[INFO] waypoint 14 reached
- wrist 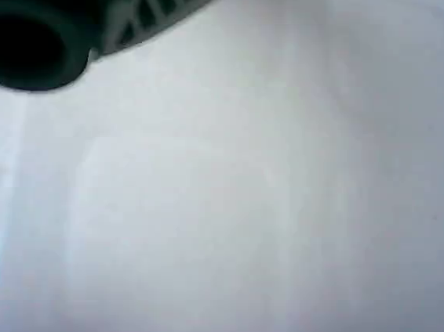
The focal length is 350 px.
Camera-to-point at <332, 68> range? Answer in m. 0.121 m
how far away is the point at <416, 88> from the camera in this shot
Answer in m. 0.126 m
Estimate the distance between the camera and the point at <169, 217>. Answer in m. 0.090 m
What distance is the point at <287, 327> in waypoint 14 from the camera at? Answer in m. 0.085 m
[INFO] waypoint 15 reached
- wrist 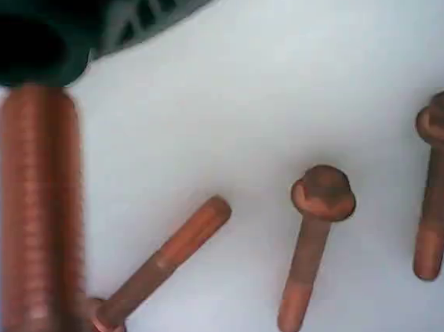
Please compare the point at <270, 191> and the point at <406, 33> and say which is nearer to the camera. the point at <406, 33>
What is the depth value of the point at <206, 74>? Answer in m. 0.115 m
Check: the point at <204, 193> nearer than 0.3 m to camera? yep
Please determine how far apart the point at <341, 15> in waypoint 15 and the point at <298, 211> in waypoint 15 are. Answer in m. 0.064 m
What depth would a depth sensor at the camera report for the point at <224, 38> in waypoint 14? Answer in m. 0.116 m
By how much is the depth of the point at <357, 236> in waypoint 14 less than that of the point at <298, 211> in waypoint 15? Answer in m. 0.025 m
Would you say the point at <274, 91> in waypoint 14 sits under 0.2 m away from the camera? yep
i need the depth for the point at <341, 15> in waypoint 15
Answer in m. 0.105 m
